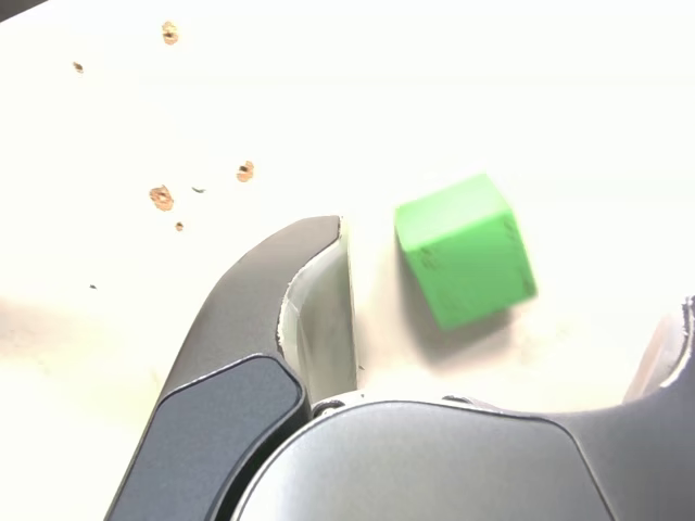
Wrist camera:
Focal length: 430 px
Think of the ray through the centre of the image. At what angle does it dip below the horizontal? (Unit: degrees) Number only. 60
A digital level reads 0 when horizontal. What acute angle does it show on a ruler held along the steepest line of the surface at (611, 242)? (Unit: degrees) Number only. 0
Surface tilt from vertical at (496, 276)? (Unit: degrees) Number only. 89
